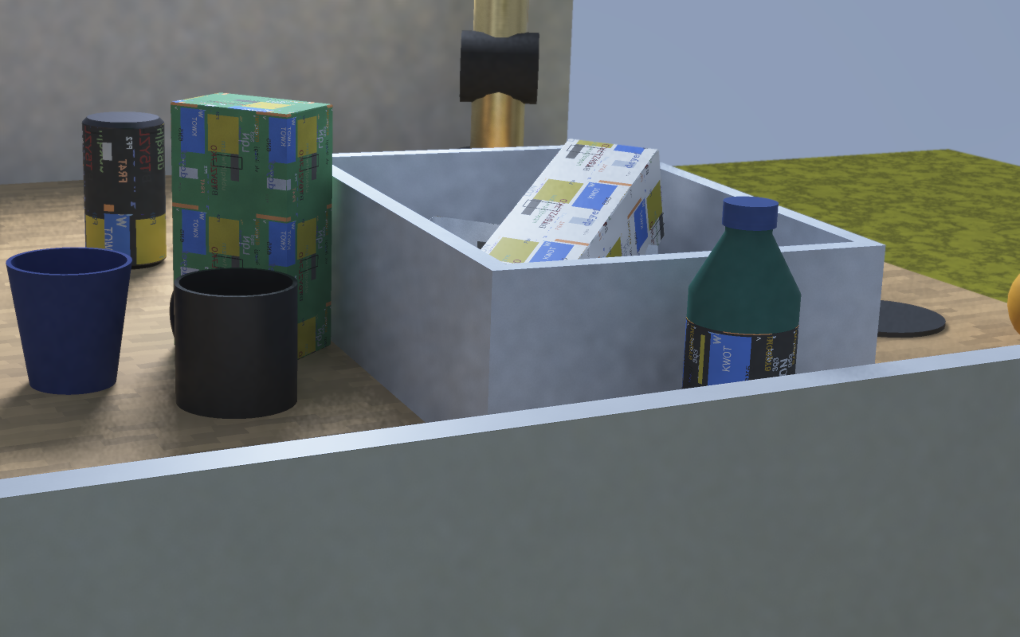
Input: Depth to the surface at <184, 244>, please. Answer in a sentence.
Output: It's roughly 4.0 feet from the lens.
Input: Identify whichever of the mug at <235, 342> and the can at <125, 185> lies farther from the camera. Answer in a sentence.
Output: The can is more distant.
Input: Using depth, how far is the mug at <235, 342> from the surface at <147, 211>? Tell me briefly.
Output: Straight line: 1.3 feet.
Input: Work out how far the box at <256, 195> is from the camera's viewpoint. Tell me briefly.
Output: Depth: 3.9 feet.
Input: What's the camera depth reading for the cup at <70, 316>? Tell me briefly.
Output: 3.6 feet from the camera.
